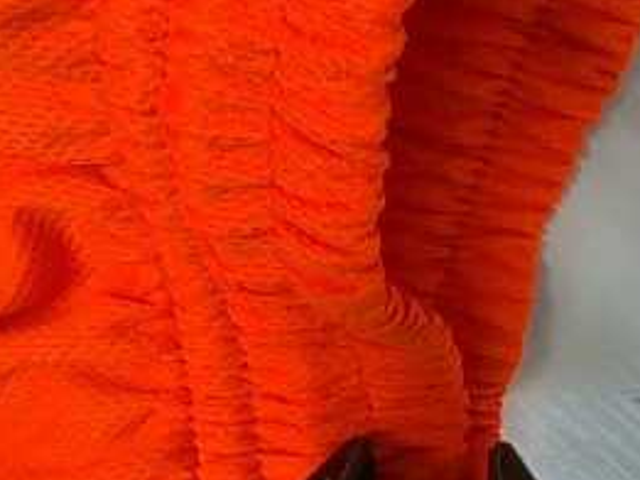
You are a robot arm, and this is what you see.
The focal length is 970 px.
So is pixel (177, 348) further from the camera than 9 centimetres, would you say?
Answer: yes
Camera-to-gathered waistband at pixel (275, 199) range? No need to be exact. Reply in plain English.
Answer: Approximately 14 centimetres.
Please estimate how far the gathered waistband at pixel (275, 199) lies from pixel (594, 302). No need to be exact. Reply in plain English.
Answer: Somewhere around 5 centimetres.
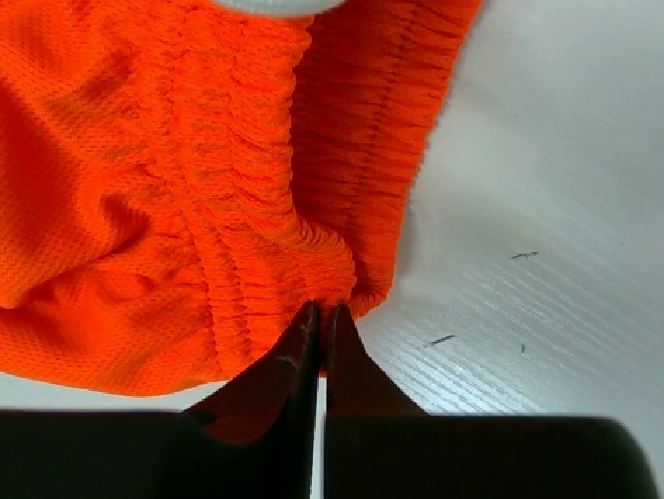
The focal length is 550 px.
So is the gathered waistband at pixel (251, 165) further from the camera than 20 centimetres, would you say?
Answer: no
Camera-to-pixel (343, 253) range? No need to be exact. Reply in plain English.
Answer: Approximately 15 centimetres.
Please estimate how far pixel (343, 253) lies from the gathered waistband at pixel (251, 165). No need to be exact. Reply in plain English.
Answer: Somewhere around 3 centimetres.
